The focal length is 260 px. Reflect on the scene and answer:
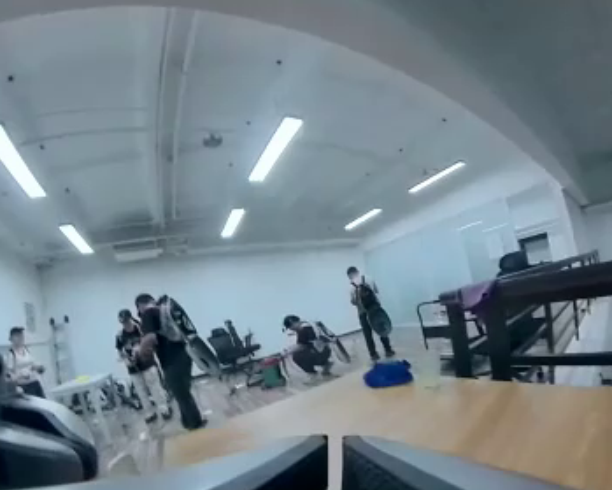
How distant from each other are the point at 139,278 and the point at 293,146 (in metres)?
4.103

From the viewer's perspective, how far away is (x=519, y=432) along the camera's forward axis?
0.313m

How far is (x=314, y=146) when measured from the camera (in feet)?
14.528

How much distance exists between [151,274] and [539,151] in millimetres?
6704

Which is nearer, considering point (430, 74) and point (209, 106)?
point (430, 74)

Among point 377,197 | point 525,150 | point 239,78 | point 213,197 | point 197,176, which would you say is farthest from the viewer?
point 377,197

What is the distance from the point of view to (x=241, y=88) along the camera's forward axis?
3003mm

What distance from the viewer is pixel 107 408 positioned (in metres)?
3.760

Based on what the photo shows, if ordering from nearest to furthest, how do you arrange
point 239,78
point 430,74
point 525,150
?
1. point 430,74
2. point 525,150
3. point 239,78

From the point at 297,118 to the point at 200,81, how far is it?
4.025 feet

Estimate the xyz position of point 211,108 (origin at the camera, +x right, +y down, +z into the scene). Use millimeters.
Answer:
(-1153, -1701, 3147)

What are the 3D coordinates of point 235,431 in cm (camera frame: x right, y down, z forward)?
(-21.6, 52.3, 63.1)

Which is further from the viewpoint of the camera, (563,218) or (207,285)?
(207,285)

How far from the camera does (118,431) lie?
8.390 ft

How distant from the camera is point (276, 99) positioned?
3313 millimetres

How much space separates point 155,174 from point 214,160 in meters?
0.917

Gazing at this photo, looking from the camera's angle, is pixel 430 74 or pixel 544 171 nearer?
pixel 430 74

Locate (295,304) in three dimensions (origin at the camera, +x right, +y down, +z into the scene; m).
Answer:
(-0.267, 1.435, 6.319)

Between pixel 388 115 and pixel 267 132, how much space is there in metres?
1.852

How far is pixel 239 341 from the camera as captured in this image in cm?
553.1

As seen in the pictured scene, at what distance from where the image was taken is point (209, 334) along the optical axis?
5.449m

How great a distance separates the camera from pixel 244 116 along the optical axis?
346.7 cm

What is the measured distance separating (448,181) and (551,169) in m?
2.779
